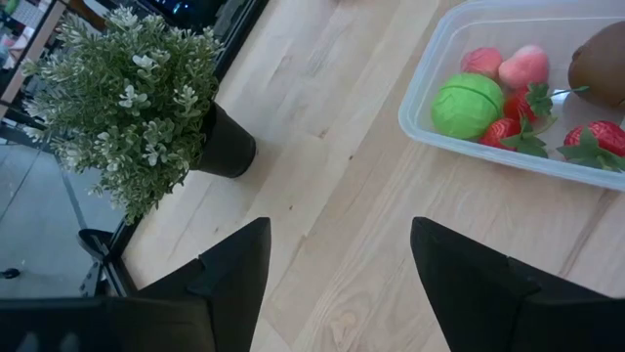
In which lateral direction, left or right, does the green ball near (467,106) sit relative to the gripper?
right

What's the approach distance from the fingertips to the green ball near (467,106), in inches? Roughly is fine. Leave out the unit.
5

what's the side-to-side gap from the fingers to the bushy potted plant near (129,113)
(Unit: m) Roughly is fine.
left by 0.17

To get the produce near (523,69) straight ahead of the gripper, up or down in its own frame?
up

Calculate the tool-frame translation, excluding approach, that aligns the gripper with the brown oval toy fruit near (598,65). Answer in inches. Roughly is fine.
right by 6, up by 2

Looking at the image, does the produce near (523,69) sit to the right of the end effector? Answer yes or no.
Yes

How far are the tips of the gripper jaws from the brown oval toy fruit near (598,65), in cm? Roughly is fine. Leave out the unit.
20

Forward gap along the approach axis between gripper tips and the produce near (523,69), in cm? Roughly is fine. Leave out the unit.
15

